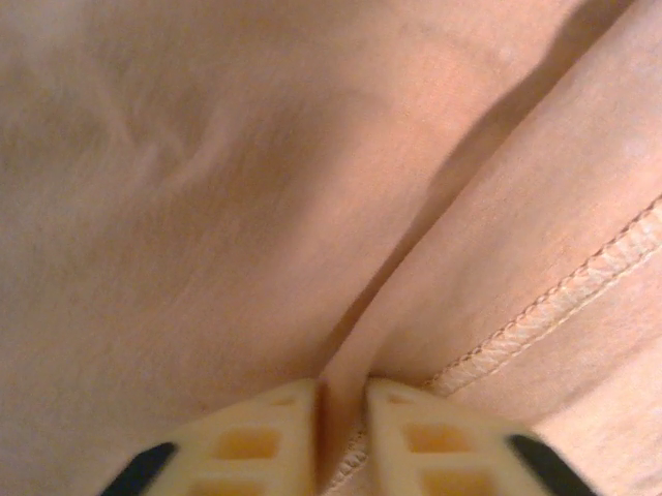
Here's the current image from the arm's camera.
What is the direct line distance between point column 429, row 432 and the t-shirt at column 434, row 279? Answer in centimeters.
2.8 cm
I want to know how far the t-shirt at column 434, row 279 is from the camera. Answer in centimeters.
7.8 cm
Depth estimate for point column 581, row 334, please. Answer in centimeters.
7.6 cm
